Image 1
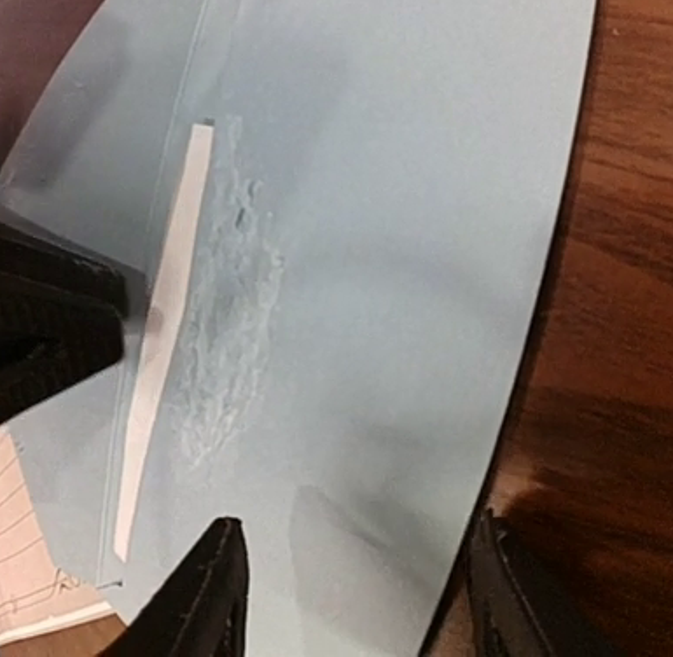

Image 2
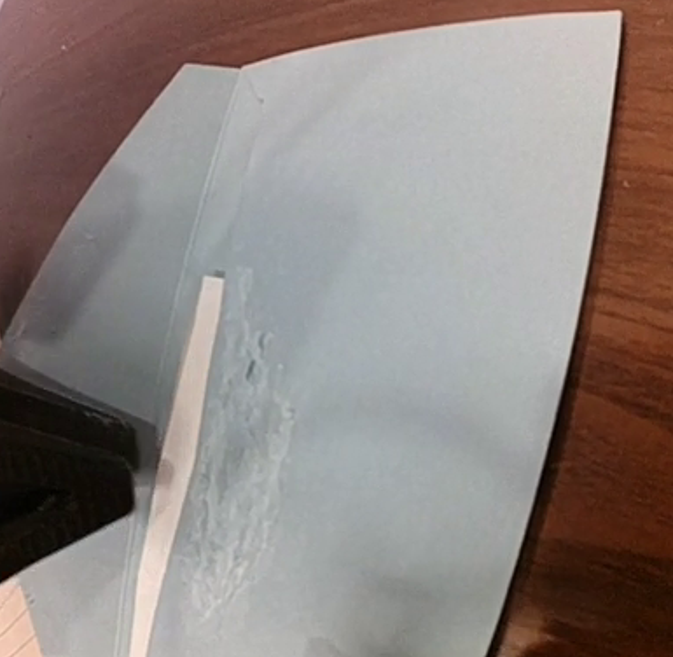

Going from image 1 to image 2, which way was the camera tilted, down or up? Up.
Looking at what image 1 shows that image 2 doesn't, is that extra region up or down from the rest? Down.
